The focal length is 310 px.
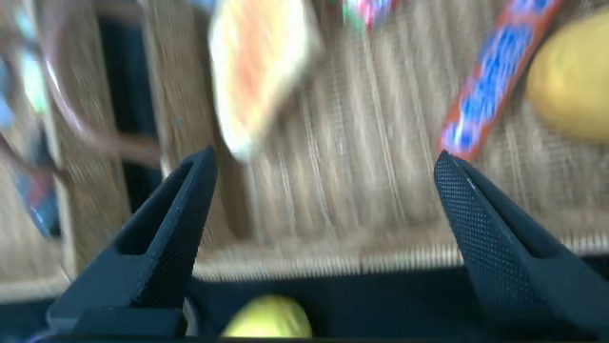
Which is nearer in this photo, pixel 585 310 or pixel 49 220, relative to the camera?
pixel 585 310

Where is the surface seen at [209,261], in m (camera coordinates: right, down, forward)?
(-0.066, 0.061, 0.219)

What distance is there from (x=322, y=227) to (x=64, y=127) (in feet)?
0.78

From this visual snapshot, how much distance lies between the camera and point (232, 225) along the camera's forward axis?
0.914 feet

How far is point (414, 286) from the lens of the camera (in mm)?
241

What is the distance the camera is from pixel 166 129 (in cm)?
22.3

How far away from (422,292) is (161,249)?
21.9 centimetres

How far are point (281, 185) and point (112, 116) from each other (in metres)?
0.20

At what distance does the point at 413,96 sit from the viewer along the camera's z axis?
9.17 inches

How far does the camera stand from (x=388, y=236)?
0.23 meters

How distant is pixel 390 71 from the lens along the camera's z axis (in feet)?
0.78

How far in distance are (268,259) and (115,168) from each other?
205mm

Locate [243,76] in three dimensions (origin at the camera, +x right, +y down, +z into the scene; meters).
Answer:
(-0.042, -0.070, 0.219)

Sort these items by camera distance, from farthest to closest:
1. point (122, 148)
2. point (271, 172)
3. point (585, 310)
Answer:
point (271, 172)
point (122, 148)
point (585, 310)

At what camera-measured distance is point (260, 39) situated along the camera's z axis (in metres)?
0.21

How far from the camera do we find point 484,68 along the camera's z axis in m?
0.20

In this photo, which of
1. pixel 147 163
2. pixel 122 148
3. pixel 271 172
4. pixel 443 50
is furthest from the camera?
pixel 147 163

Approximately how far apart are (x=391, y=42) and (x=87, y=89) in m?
0.28

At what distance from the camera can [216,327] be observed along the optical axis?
29.4 cm

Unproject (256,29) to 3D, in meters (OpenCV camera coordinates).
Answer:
(-0.031, -0.099, 0.210)

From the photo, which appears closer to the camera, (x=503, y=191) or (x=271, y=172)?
(x=503, y=191)

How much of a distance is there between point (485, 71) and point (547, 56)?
3.1 centimetres

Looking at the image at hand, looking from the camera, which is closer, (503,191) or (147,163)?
(503,191)
